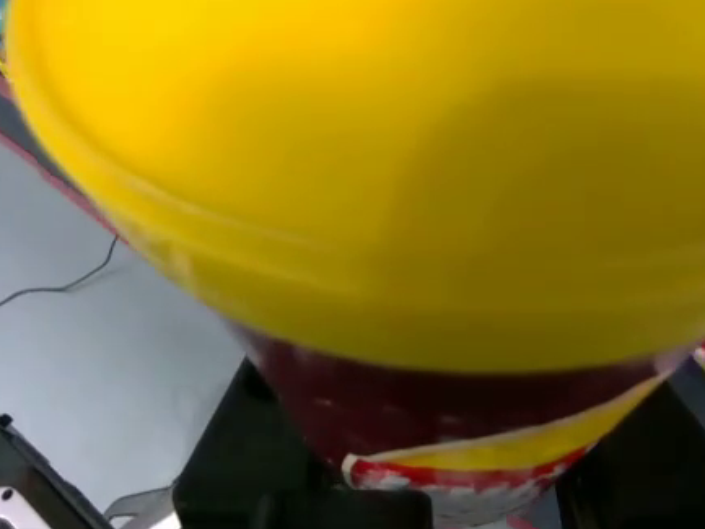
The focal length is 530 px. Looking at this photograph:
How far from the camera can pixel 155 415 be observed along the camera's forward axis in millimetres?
1279

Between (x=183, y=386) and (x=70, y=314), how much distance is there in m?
0.392

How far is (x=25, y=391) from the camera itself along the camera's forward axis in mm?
1364

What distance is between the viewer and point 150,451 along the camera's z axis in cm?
124.5

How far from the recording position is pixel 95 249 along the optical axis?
1.476 metres

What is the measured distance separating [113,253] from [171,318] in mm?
276

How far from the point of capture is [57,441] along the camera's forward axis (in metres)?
1.295

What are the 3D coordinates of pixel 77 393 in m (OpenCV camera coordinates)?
(-0.666, 0.313, 1.340)

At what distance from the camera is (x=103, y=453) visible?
1.265 m

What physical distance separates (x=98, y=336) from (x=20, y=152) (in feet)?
2.084

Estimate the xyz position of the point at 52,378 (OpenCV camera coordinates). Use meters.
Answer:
(-0.738, 0.282, 1.368)

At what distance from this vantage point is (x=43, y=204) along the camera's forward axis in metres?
1.572

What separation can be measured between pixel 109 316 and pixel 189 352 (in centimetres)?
25.6

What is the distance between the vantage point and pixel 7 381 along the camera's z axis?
1.384 metres

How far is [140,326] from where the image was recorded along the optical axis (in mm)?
1378

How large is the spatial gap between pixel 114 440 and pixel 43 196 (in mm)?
757

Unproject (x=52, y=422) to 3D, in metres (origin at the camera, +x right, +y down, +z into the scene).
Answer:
(-0.711, 0.377, 1.317)

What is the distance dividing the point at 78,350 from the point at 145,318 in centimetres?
18.3
